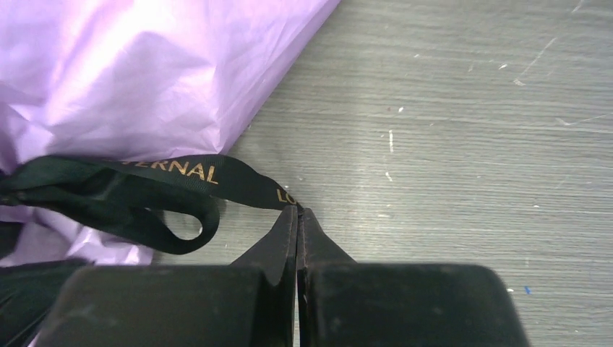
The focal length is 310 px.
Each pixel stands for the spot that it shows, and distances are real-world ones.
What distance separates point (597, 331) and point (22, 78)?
0.421 m

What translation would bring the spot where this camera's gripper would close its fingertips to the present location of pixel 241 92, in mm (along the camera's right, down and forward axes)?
(-28, -62, 12)

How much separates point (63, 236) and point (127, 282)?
191 mm

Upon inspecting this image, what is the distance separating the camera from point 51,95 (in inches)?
5.45

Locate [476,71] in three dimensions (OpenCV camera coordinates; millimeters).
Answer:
(131, -80, 234)

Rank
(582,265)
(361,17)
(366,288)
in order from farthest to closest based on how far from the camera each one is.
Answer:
(582,265) > (361,17) > (366,288)

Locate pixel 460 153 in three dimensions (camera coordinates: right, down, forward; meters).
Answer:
(0.120, -0.018, 0.238)

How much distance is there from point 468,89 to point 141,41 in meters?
0.220

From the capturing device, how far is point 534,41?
235 millimetres

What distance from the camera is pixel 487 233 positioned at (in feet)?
0.801

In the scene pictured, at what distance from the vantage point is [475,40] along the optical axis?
0.763 ft

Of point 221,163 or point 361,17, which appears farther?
point 361,17

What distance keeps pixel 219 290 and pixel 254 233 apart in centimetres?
20.4

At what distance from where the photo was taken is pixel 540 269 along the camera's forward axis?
0.249 meters

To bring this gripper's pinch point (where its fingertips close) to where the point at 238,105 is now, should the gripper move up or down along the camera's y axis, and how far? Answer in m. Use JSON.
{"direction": "up", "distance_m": 0.056}

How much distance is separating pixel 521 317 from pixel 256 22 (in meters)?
0.293

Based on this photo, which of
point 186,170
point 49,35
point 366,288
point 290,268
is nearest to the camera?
point 366,288

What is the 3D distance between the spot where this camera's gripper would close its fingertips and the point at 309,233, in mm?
44

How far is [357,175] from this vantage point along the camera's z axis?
0.234 m

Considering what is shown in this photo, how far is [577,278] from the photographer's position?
0.252 m

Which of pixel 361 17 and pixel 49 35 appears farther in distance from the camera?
pixel 361 17

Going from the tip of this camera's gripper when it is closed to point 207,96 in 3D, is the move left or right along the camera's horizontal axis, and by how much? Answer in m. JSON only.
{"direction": "left", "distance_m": 0.044}

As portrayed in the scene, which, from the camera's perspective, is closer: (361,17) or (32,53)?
(32,53)

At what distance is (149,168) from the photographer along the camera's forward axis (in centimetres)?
16.2

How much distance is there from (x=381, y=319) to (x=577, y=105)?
0.303 m

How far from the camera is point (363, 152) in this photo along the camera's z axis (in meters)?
0.234

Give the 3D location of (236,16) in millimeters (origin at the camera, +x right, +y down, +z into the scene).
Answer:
(-30, -73, 141)
